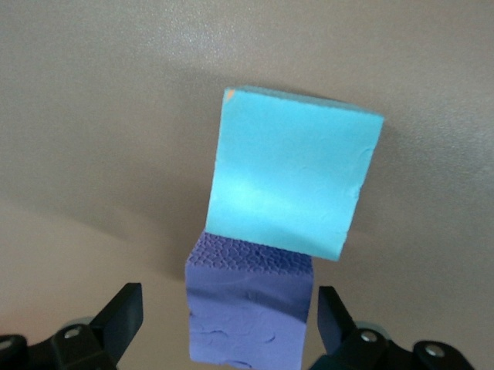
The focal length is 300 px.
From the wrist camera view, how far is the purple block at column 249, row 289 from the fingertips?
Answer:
3.2 cm.
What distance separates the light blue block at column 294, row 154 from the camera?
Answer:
I'd say 11.4 cm.
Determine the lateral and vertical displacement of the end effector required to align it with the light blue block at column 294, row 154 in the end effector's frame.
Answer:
Shift 2.8 cm to the right and 7.9 cm up.
